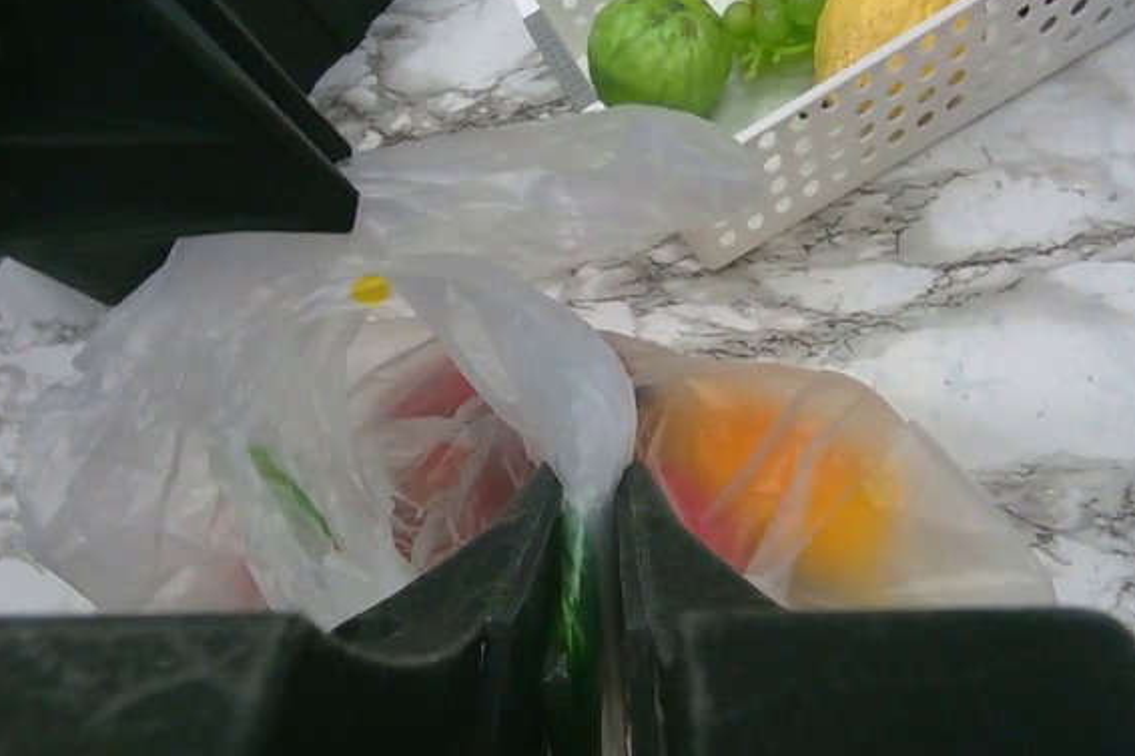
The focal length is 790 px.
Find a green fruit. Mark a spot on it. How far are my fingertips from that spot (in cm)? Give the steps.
Where the fingertips would meet: pixel (592, 481), depth ≈ 14.9 cm
Green fruit: pixel (656, 43), depth ≈ 37.1 cm
Forward = object depth - fingertip depth = 37.1 - 14.9 = 22.2 cm
Right of the fingertips ≈ 2.1 cm
Down from the fingertips ≈ -17.8 cm
Straight-line distance = √(forward² + right² + down²) = √(22.2² + 2.1² + (-17.8)²) = 28.5 cm
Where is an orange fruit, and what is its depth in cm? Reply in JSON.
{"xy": [781, 454], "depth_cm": 28.8}
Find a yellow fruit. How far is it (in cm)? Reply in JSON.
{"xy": [891, 3], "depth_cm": 33.1}
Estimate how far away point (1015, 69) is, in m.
0.352
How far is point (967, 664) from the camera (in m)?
0.033
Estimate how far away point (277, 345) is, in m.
0.210
